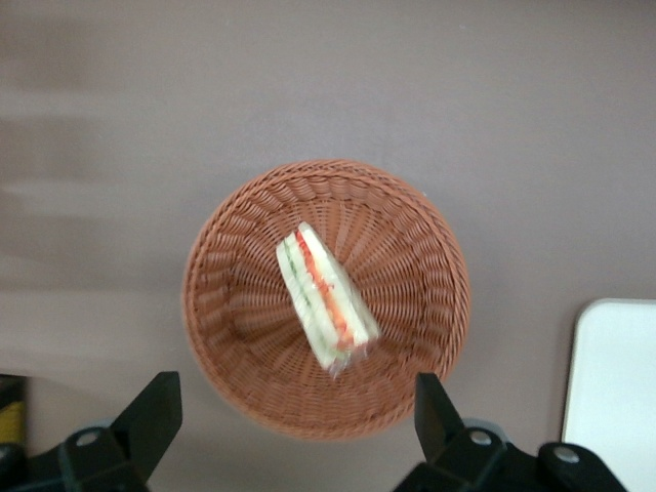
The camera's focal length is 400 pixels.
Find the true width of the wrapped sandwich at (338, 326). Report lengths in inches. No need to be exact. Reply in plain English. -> The width of the wrapped sandwich at (338, 326) is 2 inches.
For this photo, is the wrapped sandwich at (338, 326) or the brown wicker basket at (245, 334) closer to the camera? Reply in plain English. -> Of the wrapped sandwich at (338, 326) and the brown wicker basket at (245, 334), nearest the camera position is the wrapped sandwich.
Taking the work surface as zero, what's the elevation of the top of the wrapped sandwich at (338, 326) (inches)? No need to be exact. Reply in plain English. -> Measured up from the work surface, the highest point of the wrapped sandwich at (338, 326) is at 5 inches.
